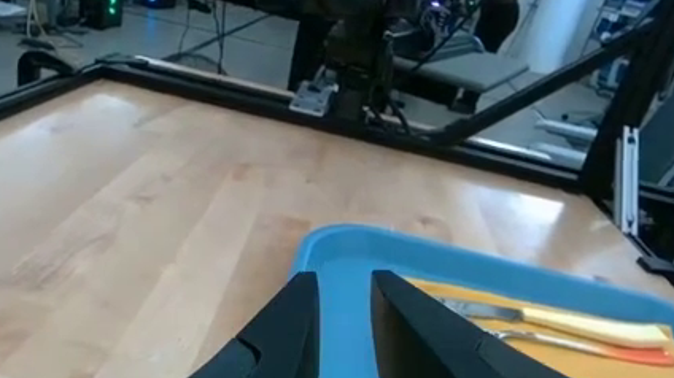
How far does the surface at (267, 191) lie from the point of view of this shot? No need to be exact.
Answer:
54 centimetres
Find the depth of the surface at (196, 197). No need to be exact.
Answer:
49 centimetres
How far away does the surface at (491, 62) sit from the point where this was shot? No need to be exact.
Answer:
140 centimetres
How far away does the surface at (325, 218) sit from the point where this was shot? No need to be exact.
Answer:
51 centimetres
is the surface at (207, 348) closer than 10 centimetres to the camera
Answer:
no
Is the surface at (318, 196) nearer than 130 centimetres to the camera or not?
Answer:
yes
